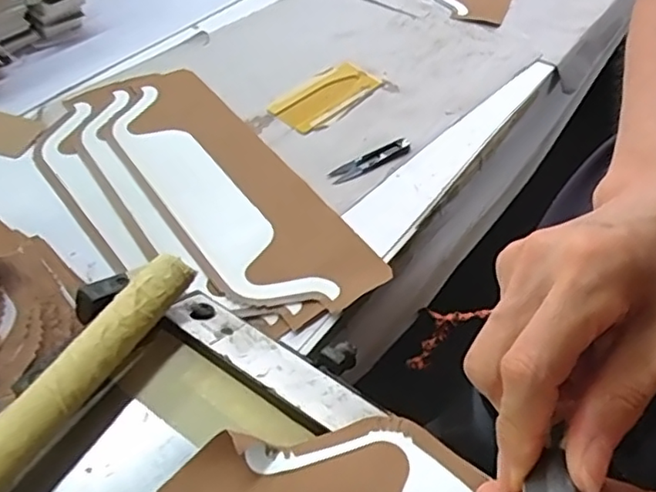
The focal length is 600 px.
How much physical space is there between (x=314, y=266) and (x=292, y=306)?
50mm

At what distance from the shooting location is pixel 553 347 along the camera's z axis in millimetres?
185

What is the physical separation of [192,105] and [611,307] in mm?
643

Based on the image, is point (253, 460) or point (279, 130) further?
point (279, 130)

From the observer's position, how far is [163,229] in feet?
2.055

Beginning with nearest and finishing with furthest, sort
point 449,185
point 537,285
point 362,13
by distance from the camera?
point 537,285 → point 449,185 → point 362,13

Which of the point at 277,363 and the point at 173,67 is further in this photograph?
the point at 173,67

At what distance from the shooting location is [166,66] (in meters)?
0.797

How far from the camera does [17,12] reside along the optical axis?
2.555ft

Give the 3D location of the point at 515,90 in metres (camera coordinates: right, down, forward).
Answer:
(0.243, -0.201, 0.739)

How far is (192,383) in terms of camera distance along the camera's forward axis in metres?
0.373

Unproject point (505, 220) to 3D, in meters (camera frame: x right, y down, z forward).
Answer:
(0.240, -0.034, 0.791)

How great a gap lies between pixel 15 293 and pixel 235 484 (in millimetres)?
245

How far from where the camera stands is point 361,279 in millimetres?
554

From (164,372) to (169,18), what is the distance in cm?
63.8

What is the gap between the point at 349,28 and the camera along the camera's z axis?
2.824ft

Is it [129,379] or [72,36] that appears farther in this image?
[72,36]

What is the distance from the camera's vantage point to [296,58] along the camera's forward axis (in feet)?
2.663

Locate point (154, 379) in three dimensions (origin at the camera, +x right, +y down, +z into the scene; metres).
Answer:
(-0.098, 0.076, 0.374)

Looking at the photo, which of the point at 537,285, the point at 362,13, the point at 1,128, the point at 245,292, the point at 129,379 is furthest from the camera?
the point at 362,13

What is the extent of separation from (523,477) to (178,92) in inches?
26.14

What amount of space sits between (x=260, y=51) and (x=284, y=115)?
165 mm

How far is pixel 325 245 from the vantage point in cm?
58.7
